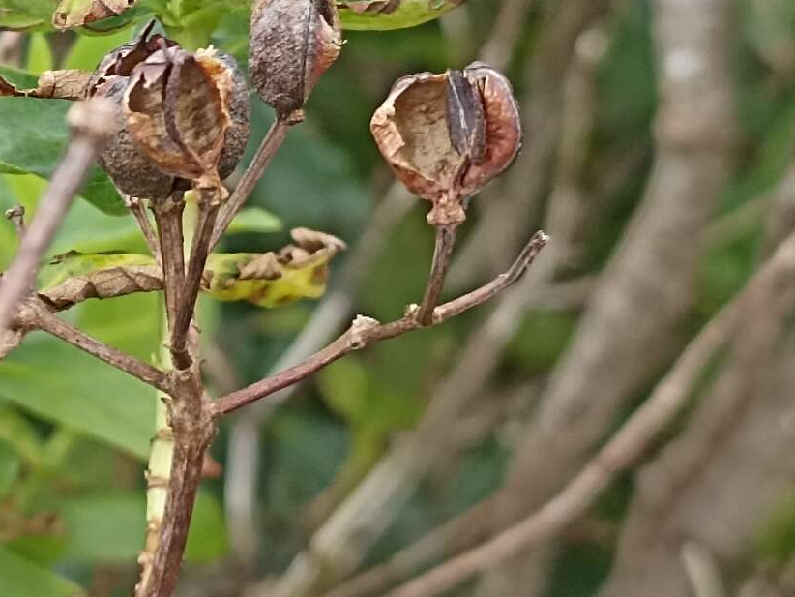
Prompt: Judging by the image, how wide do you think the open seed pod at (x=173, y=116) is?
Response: The span of the open seed pod at (x=173, y=116) from edge to edge is 0.012 m.

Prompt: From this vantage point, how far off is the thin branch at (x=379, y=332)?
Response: From the lens, the thin branch at (x=379, y=332) is about 0.183 m away.

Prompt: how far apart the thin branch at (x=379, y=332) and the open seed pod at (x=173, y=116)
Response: The real-world distance between the thin branch at (x=379, y=332) and the open seed pod at (x=173, y=116) is approximately 0.025 m.

